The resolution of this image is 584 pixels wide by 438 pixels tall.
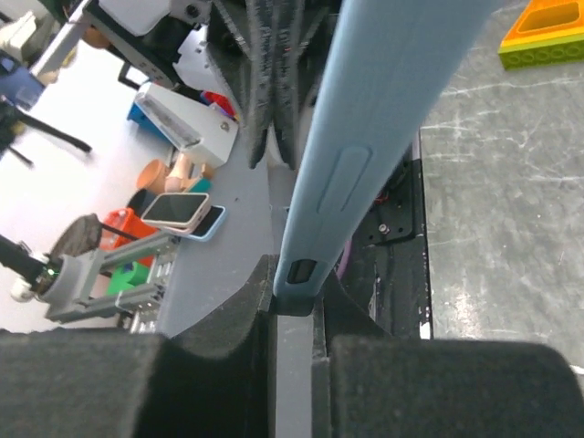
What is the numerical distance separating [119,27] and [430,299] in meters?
0.447

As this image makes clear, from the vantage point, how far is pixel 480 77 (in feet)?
1.686

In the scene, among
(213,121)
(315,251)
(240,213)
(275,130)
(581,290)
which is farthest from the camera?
(213,121)

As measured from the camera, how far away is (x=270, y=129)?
140 millimetres

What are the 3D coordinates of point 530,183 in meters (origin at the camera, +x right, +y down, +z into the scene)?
(0.251, -0.037, 0.400)

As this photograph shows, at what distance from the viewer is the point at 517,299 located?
13.99 inches

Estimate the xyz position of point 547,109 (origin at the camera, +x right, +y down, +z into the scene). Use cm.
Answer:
(28.9, -12.5, 42.8)

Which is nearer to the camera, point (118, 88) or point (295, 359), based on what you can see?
point (295, 359)

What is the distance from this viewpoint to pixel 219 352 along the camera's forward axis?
65mm

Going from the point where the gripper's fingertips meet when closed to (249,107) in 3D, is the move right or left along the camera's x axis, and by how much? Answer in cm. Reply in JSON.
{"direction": "left", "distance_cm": 1.9}

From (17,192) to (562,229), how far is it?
8.413 ft

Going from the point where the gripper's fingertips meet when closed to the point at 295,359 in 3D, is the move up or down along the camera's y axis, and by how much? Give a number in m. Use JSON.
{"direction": "down", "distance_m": 0.152}

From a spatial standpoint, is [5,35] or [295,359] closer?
[295,359]

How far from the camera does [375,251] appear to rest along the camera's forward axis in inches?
19.03

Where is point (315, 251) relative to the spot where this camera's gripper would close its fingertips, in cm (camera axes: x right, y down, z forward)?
(0.2, -1.1, -6.1)

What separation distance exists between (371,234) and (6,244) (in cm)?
74.8

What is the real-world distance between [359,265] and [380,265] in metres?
0.028

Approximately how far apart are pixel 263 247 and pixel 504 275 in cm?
35.4

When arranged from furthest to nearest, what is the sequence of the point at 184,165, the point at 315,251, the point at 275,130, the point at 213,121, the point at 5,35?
the point at 5,35
the point at 184,165
the point at 213,121
the point at 275,130
the point at 315,251

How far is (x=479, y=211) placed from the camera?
42.3 centimetres

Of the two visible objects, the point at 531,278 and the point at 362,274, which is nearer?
the point at 531,278

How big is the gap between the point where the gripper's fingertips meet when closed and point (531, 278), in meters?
0.306

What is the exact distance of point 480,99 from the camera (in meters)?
0.496

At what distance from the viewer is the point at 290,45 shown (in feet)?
0.437

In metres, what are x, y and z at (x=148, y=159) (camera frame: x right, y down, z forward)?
(-0.990, -0.414, 2.793)

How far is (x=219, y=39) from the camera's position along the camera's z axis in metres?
0.174
